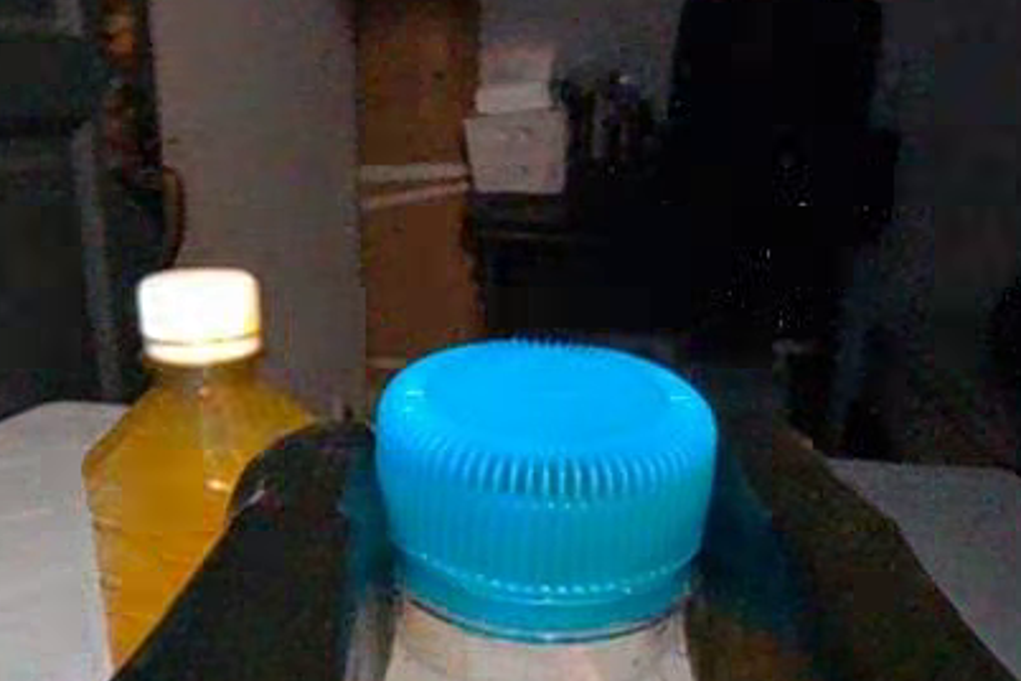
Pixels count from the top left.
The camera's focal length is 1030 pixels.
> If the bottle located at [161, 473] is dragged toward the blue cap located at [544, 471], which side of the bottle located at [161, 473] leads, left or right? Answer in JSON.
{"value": "right"}
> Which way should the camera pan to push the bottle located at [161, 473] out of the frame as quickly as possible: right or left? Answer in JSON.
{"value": "right"}
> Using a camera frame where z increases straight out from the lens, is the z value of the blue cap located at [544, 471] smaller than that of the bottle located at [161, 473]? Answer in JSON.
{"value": "yes"}
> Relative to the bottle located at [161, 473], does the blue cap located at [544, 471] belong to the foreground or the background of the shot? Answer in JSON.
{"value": "the foreground"}
